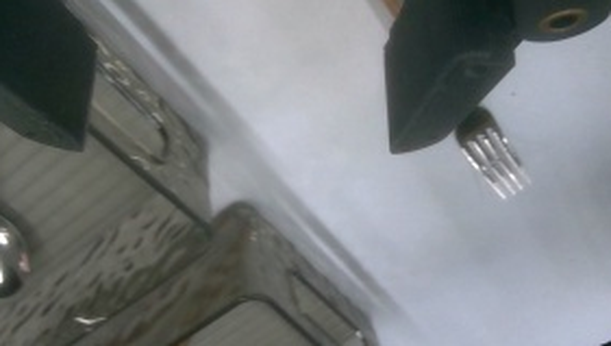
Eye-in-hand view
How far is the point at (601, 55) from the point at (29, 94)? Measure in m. Roughly 0.288 metres.
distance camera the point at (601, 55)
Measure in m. Roughly 0.266 metres.
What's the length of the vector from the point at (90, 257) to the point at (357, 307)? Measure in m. Roughly 0.178 metres.
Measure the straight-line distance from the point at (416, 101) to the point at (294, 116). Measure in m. Roughly 0.176 metres.
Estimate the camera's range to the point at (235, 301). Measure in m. Roughly 0.209 metres.
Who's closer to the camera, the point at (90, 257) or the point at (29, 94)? The point at (29, 94).
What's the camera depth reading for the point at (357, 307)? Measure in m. Roughly 0.332 metres.
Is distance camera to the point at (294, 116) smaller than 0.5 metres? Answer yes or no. Yes.
